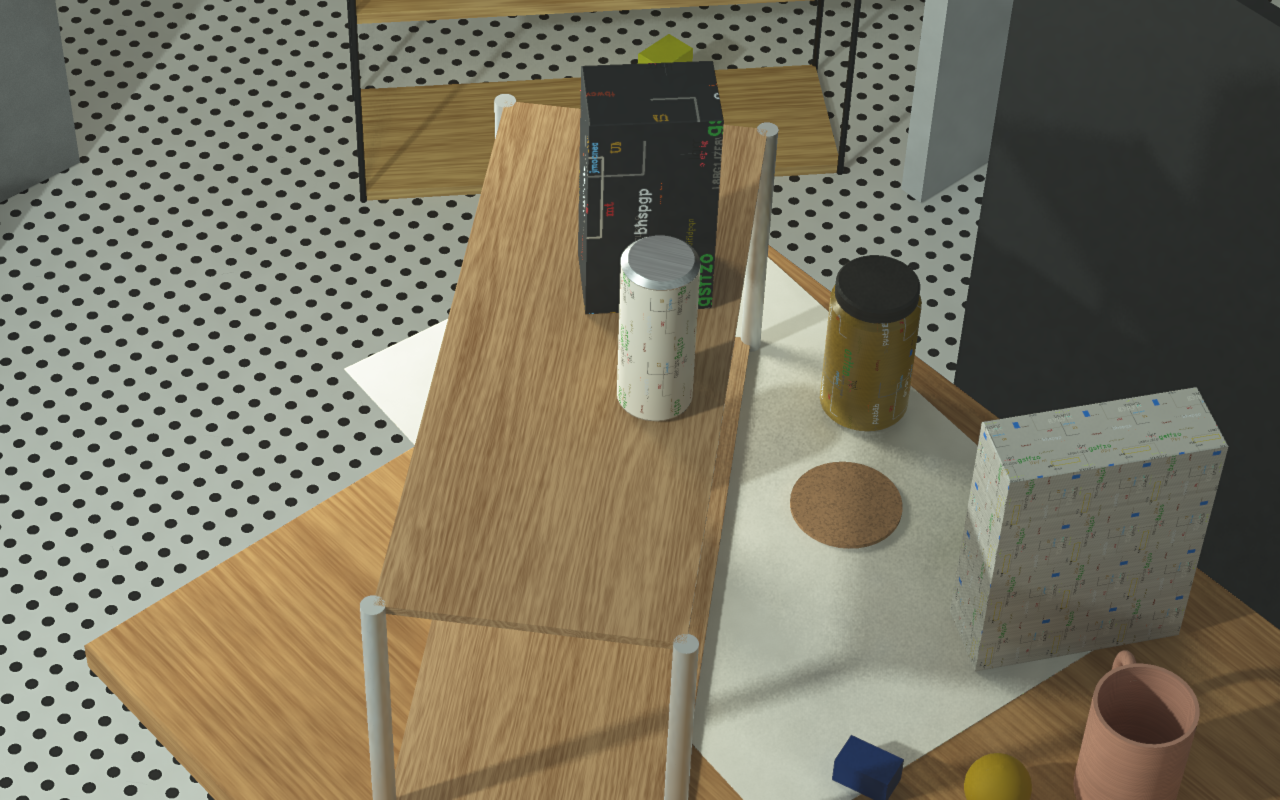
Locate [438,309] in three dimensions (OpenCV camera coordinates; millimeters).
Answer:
(-264, -118, 3654)

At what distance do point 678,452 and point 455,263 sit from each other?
1826 millimetres

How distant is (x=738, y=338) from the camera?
7.640 feet

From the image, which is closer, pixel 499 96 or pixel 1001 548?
pixel 1001 548

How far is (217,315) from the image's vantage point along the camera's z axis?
3635 millimetres

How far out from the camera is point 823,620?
6.983ft

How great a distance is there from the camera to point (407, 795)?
1.995 metres

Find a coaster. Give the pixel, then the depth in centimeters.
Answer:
[846, 505], 220.6 centimeters

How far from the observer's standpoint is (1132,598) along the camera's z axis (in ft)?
6.822

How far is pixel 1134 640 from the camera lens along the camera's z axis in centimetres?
211.9

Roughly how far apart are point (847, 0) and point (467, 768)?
2330 millimetres

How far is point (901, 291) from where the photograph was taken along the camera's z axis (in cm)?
218.4

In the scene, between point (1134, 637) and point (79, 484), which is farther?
point (79, 484)

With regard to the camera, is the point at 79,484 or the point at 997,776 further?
the point at 79,484

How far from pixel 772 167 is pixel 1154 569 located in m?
0.431

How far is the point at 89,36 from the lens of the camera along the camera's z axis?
4026mm

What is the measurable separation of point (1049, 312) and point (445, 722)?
0.906 m

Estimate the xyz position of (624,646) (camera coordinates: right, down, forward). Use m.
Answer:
(-0.012, 0.185, 2.096)

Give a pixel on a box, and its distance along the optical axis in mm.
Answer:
(1085, 527), 2004 mm
